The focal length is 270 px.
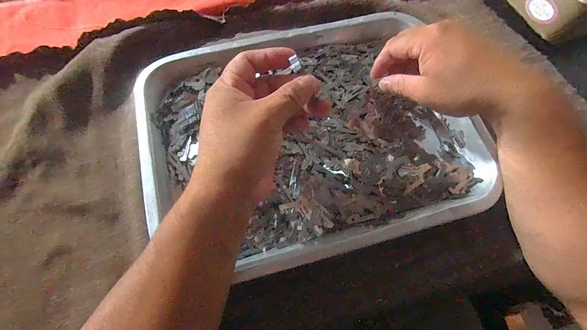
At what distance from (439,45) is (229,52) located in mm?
226

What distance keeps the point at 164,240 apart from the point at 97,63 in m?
0.262

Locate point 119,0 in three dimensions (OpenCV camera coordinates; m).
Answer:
(-0.253, -0.238, 0.391)

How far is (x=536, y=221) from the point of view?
25.2cm

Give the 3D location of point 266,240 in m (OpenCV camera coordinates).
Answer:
(-0.028, 0.078, 0.280)

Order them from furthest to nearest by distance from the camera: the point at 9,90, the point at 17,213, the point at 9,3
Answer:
the point at 9,3, the point at 9,90, the point at 17,213

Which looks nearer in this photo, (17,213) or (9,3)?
(17,213)

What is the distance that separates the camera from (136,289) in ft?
0.620

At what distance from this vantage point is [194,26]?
35.8 cm

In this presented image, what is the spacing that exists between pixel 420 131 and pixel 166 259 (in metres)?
0.300

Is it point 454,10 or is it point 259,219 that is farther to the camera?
point 454,10

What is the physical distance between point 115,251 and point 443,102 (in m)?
0.352

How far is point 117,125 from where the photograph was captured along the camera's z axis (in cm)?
32.1

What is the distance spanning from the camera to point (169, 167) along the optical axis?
0.297 meters

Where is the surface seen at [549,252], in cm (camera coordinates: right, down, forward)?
(23.0, 7.9, 25.2)

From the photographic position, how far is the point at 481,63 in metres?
0.237

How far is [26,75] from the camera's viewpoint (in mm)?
335

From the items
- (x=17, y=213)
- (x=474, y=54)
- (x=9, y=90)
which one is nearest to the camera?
(x=474, y=54)

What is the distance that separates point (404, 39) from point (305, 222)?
20.3cm

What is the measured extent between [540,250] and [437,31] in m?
0.222

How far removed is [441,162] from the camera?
0.315 m

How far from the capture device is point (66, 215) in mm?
287

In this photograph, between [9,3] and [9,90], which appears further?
[9,3]
